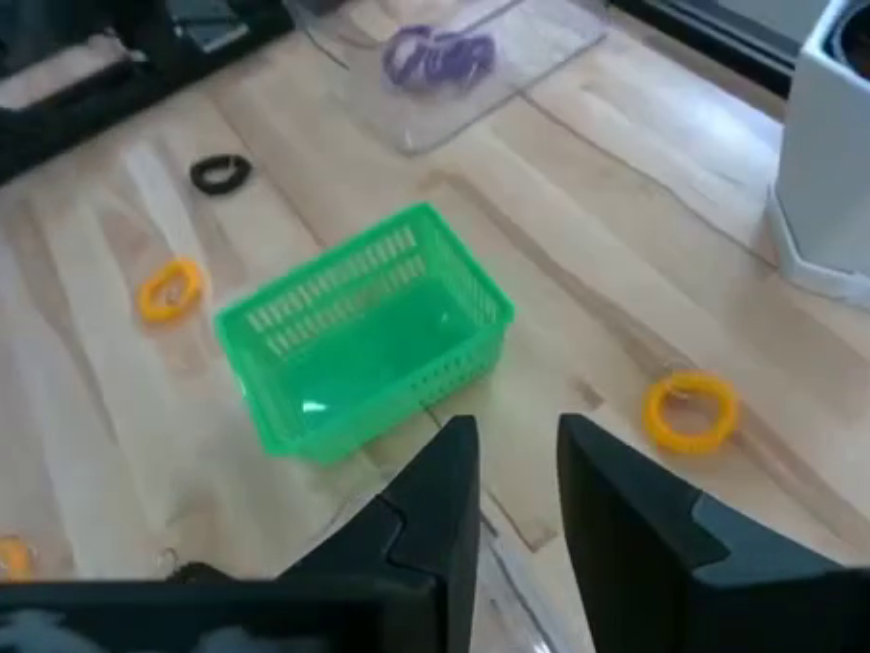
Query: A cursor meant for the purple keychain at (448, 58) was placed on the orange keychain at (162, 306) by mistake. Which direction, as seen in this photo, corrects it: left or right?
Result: right
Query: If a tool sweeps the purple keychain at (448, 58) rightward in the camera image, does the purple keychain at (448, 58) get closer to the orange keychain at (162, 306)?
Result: no
